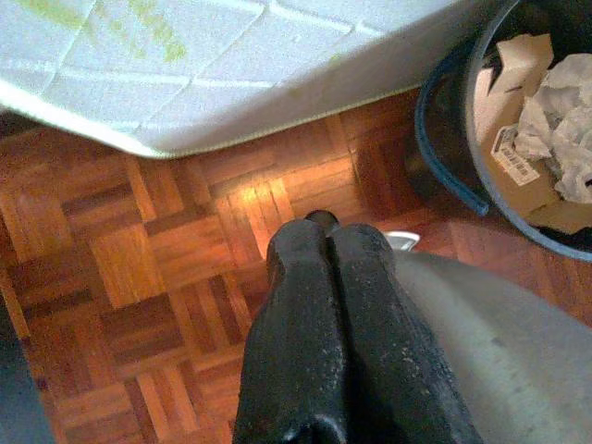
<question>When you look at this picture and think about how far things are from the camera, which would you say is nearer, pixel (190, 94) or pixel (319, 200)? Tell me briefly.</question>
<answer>Pixel (190, 94) is in front.</answer>
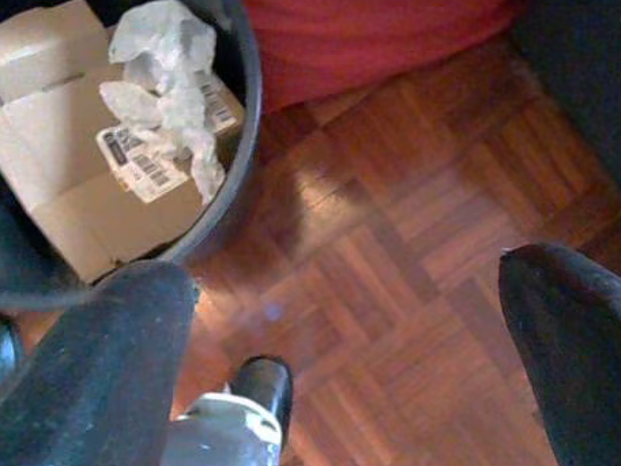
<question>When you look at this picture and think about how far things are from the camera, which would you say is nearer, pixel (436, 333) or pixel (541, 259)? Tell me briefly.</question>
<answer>Pixel (541, 259) is in front.</answer>
